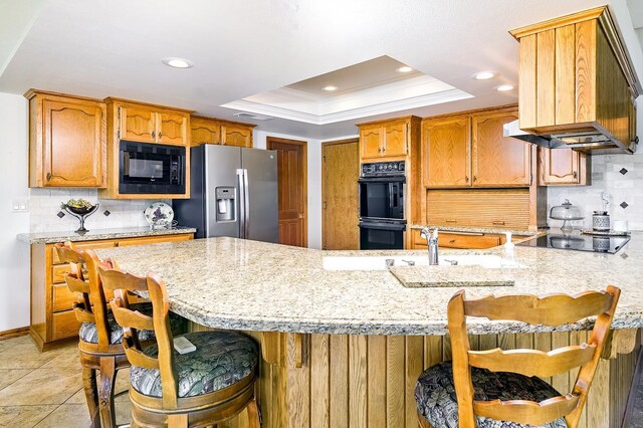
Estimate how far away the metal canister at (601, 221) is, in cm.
331.1
